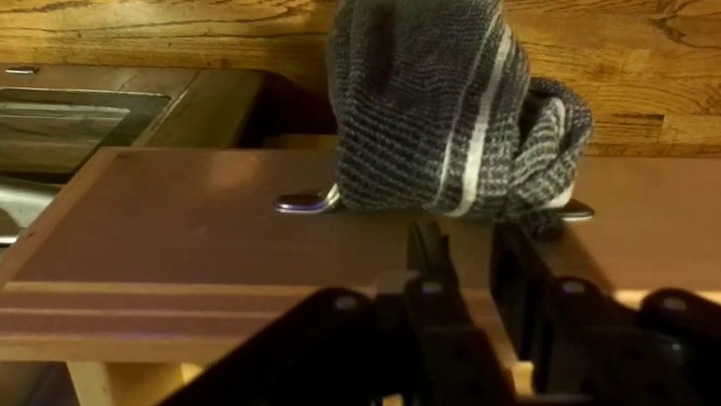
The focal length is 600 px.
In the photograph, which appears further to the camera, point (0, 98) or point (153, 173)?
point (0, 98)

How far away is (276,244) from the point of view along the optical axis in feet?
0.716

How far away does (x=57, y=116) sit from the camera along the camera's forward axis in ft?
2.862

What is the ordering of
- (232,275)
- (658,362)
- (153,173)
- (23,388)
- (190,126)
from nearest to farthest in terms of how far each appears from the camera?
(658,362) < (232,275) < (153,173) < (23,388) < (190,126)

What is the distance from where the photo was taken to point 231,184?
0.847 feet

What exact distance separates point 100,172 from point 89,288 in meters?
0.086

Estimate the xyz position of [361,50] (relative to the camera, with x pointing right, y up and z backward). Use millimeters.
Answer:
(0, 67, -265)

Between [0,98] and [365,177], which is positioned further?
[0,98]

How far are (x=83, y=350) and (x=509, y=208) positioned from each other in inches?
6.03

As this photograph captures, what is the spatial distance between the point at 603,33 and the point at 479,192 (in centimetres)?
82.7

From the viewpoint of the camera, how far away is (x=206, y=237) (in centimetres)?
22.1

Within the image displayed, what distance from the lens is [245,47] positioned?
39.28 inches

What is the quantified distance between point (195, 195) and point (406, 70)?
0.336 feet

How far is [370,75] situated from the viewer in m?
0.252

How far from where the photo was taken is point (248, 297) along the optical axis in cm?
19.3

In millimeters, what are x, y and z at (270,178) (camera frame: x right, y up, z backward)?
(-39, 11, -263)

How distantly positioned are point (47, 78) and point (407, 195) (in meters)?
0.927

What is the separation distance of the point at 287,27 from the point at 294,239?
82.5cm

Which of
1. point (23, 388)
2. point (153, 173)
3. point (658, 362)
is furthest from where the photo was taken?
point (23, 388)

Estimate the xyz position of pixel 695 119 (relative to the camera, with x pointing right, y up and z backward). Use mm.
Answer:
(548, 137, -993)

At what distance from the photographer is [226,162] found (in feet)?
0.905

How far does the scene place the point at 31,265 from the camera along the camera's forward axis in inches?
8.10

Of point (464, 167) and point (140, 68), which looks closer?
point (464, 167)
